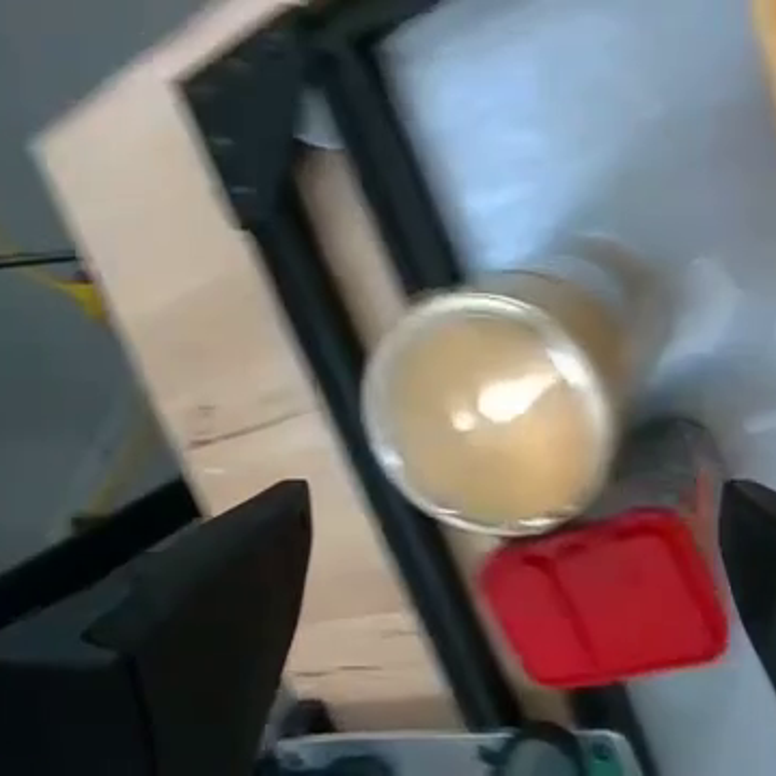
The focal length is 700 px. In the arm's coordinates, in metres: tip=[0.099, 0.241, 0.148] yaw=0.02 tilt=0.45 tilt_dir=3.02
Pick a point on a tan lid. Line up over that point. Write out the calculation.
Tan lid: pixel (488, 410)
Going straight down, the gripper lands at: (599, 427)
Error right in the image ≈ -0.025 m
Error up in the image ≈ 0.000 m
Image right, in the arm's axes = (cos(yaw), sin(yaw)) = (cos(0.02), sin(0.02)) = (1.000, 0.020)
Image up, in the arm's axes = (-sin(yaw), cos(yaw)) = (-0.020, 1.000)
Move = error right · image right + error up · image up = -0.025 · (1.000, 0.020) + 0.000 · (-0.020, 1.000) = (-0.025, -0.001) m
Goal = tip + move = (0.099, 0.241) + (-0.025, -0.001) = (0.074, 0.240) m
Length of the move = √((-0.025)² + (-0.001)²) = 0.025 m
Lined up to begin with (within 0.02 m)? 0.025 ≥ 0.02, so no
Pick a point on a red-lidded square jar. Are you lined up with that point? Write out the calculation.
Red-lidded square jar: pixel (604, 598)
Going straight down, the gripper lands at: (599, 427)
Error right in the image ≈ -0.001 m
Error up in the image ≈ -0.053 m
Image right, in the arm's axes = (cos(yaw), sin(yaw)) = (cos(0.02), sin(0.02)) = (1.000, 0.020)
Image up, in the arm's axes = (-sin(yaw), cos(yaw)) = (-0.020, 1.000)
Move = error right · image right + error up · image up = -0.001 · (1.000, 0.020) + (-0.053) · (-0.020, 1.000) = (0.000, -0.053) m
Goal = tip + move = (0.099, 0.241) + (0.000, -0.053) = (0.099, 0.188) m
Length of the move = √(0.000² + (-0.053)²) = 0.053 m
Lined up (within 0.02 m)? 0.053 ≥ 0.02, so no
